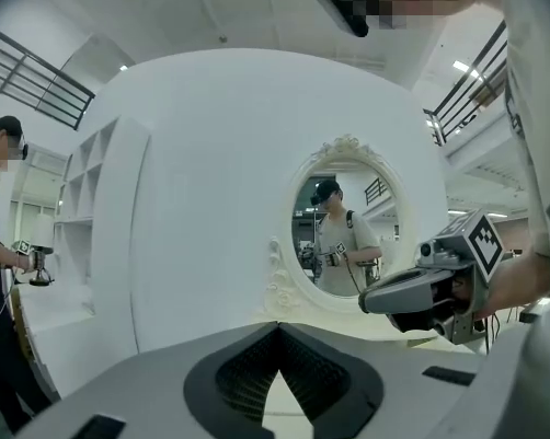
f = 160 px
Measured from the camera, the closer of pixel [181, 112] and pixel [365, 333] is pixel [365, 333].
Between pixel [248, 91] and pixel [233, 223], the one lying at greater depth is pixel [248, 91].
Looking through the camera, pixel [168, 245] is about 30.5 inches away.
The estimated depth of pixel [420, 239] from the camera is 21.7 inches.
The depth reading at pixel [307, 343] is 2.7 inches.
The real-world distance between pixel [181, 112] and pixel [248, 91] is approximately 18.7 inches.
